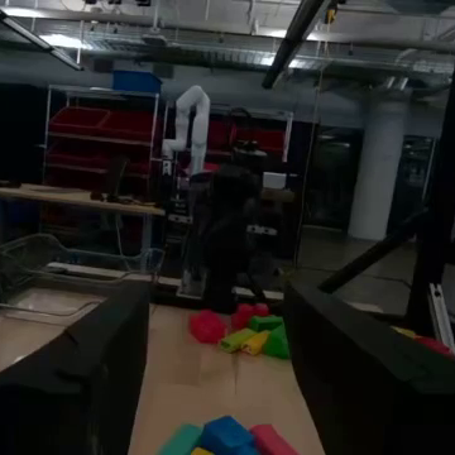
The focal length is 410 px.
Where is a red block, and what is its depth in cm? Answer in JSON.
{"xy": [207, 327], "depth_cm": 63.3}
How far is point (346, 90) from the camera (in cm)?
438.2
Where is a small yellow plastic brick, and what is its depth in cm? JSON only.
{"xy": [252, 346], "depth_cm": 61.3}
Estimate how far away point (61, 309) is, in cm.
69.7
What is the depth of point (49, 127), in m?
3.514
